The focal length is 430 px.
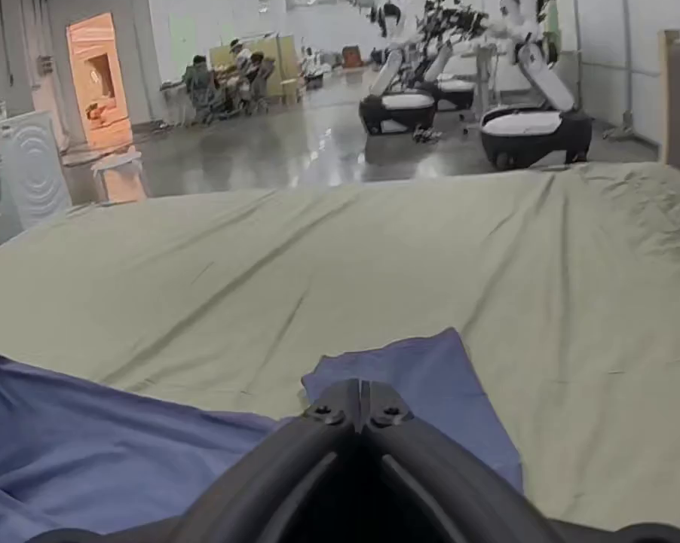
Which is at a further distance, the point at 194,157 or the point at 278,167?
the point at 194,157

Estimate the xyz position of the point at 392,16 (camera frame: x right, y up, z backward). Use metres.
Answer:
(0.477, 2.334, -3.438)

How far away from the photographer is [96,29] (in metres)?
6.395

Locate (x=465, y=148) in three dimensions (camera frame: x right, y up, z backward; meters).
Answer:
(0.997, 0.957, -3.195)

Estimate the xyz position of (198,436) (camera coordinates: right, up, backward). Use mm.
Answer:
(-144, -172, -410)

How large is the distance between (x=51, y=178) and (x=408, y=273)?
301.6cm

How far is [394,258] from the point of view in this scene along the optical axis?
0.708 meters

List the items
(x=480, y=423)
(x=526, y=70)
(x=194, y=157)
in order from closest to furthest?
(x=480, y=423)
(x=526, y=70)
(x=194, y=157)

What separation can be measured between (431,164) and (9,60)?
7940mm

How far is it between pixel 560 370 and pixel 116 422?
48.7 cm

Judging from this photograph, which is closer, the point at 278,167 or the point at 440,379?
the point at 440,379

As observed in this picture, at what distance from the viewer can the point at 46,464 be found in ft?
1.189

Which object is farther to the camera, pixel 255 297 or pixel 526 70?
pixel 526 70

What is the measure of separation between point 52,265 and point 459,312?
895 mm

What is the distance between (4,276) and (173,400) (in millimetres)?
749

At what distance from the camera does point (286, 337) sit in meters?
0.549

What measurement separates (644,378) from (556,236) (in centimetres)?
37.3

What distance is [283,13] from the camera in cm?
716.6

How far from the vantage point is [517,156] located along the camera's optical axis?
240.6cm

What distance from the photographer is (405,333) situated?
1.727ft

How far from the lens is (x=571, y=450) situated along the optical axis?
33.0 cm

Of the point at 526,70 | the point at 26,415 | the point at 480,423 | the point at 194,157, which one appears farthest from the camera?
the point at 194,157

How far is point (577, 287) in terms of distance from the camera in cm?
54.6
